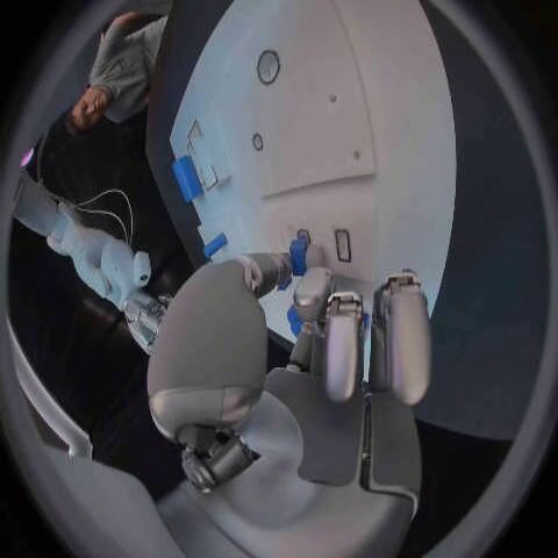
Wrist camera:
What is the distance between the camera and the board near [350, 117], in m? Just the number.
0.070
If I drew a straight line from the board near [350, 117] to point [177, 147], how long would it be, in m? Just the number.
0.280
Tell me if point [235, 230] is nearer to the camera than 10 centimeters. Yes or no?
No
